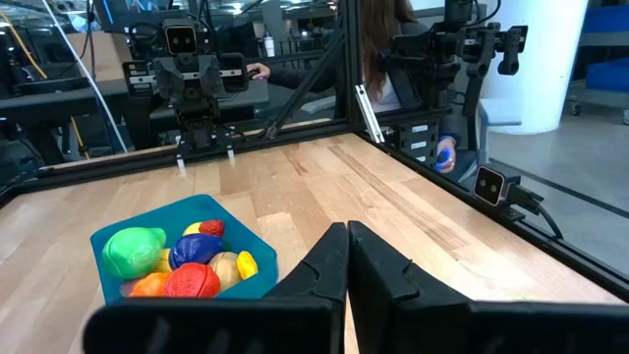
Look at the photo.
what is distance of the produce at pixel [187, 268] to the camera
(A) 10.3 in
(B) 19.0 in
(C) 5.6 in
(A)
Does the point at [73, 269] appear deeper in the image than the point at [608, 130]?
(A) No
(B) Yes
(A)
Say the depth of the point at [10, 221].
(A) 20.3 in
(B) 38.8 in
(A)
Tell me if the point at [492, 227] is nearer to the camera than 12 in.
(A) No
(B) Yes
(A)
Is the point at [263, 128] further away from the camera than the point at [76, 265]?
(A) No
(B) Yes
(B)
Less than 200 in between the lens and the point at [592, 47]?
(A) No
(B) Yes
(B)
